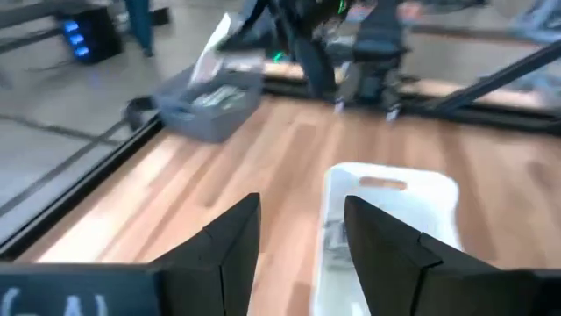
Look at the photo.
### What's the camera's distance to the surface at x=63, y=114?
About 2.27 meters.

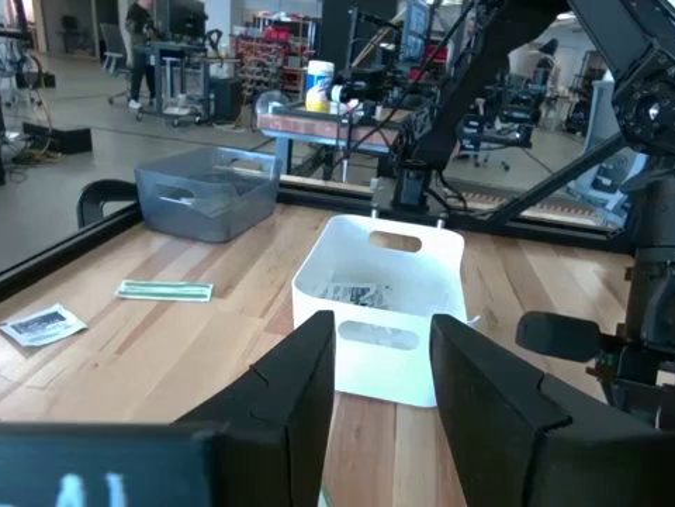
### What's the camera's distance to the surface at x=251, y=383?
About 0.07 meters.

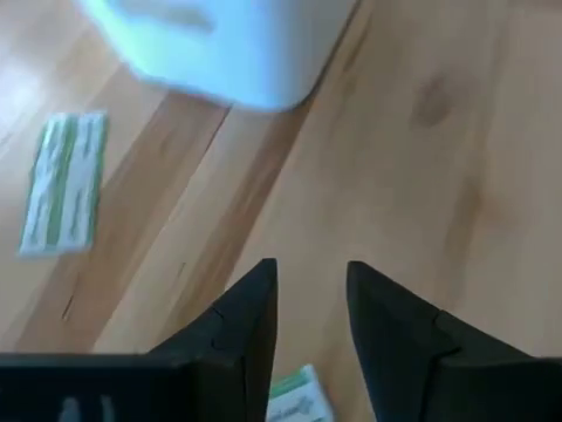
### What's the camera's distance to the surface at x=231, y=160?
About 0.21 meters.

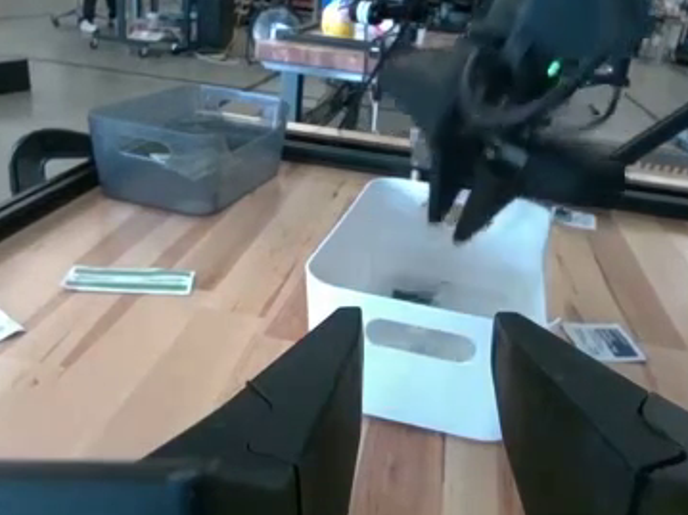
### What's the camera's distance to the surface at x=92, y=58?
About 4.50 meters.

